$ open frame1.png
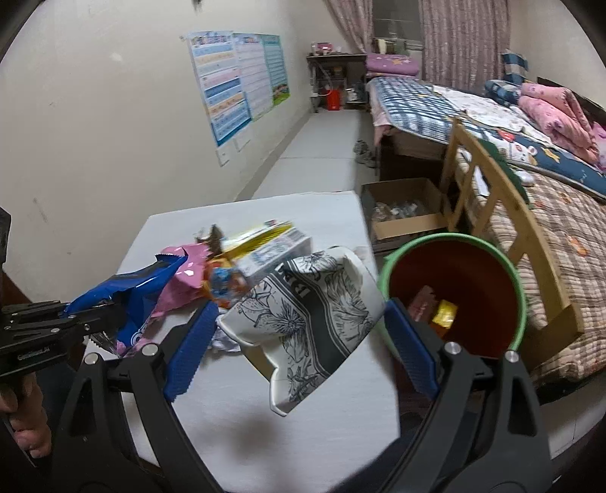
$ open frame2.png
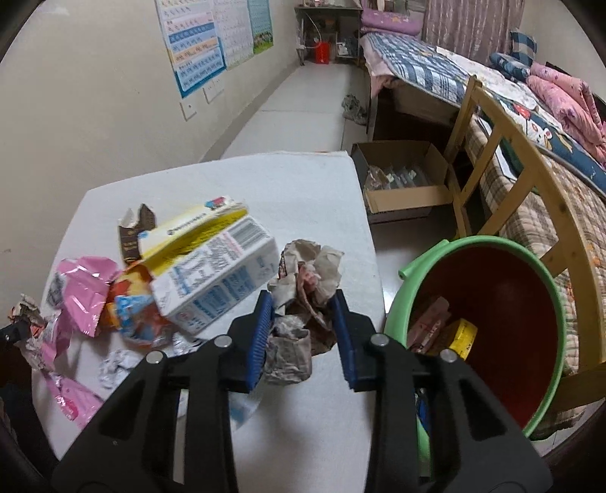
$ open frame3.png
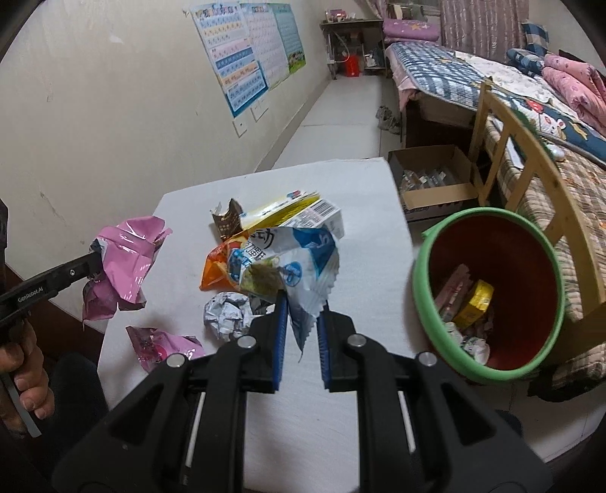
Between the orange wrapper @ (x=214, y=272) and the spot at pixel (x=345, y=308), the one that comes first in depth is the spot at pixel (x=345, y=308).
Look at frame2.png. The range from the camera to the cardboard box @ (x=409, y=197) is 62 centimeters.
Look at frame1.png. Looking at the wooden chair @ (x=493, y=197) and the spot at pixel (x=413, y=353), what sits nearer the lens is the spot at pixel (x=413, y=353).
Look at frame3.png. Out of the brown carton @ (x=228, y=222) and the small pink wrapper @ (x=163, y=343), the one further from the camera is the brown carton.
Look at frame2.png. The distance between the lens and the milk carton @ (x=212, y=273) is 17 centimeters.
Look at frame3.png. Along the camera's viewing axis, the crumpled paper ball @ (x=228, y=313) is 25 centimeters out.
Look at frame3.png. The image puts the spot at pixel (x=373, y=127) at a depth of 136 centimeters.
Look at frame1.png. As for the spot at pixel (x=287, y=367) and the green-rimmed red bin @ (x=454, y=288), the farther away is the green-rimmed red bin @ (x=454, y=288).
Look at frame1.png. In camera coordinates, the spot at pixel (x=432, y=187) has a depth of 79 centimeters.
